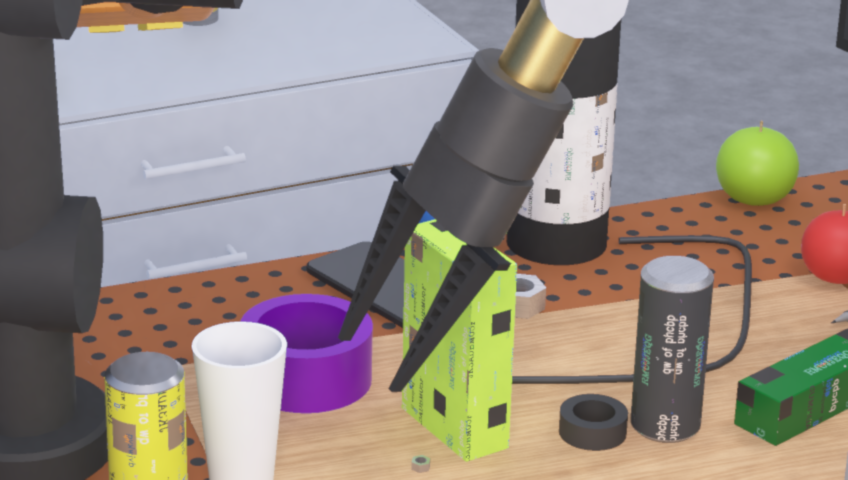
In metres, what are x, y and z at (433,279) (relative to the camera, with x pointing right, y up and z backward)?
(0.007, -0.029, -1.690)

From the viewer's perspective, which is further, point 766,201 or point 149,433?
point 766,201

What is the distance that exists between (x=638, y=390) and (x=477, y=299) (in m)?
0.161

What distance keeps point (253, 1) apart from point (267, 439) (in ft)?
4.544

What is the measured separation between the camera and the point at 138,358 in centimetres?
157.0

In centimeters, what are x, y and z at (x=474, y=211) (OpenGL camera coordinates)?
(3.2, 1.8, -148.7)

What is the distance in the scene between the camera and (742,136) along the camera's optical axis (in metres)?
2.088

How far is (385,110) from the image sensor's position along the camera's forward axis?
9.158 feet

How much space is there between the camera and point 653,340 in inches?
67.06

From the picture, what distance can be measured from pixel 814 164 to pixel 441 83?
145.7 cm

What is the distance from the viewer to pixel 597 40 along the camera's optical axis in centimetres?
191.1

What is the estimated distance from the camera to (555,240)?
6.520 feet

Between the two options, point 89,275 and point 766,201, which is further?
point 766,201

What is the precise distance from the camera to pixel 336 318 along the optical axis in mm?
1824

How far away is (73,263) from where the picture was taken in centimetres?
159.1

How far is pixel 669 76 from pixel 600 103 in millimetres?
2537

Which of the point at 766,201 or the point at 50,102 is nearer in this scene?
the point at 50,102
